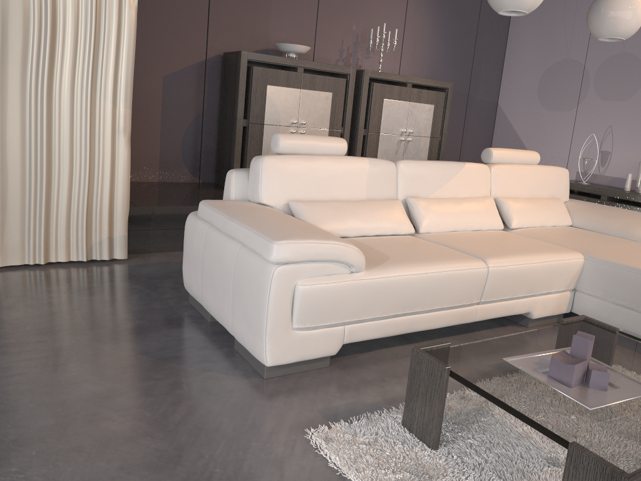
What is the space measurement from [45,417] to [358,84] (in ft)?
12.7

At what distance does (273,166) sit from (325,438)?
4.29 feet

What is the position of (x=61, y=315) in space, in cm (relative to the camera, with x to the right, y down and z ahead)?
(-113, 45, 241)

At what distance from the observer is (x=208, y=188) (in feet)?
14.4

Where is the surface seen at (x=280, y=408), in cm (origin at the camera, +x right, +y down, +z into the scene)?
(-13, 65, 184)

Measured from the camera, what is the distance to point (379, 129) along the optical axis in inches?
197

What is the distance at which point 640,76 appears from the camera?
16.3 ft

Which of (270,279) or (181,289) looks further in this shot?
(181,289)

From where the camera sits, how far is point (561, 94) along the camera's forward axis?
5.64 meters

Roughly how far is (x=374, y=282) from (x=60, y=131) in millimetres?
1942

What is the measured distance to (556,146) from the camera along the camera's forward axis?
570 cm

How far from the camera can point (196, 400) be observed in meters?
1.84

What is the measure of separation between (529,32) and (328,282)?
5.01 m

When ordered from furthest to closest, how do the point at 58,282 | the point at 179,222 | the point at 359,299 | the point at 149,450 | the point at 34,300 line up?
1. the point at 179,222
2. the point at 58,282
3. the point at 34,300
4. the point at 359,299
5. the point at 149,450

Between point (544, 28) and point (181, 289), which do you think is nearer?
point (181, 289)

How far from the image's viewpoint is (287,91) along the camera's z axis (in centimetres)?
445

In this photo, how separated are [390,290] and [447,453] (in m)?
0.68

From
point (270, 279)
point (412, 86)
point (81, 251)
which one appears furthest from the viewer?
point (412, 86)

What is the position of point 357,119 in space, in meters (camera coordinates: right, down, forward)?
(0.33, -0.83, 4.92)

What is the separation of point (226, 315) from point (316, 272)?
1.55 ft

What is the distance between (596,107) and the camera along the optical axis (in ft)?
17.5

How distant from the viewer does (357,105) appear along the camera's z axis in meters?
4.91

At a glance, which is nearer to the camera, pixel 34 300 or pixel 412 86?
pixel 34 300
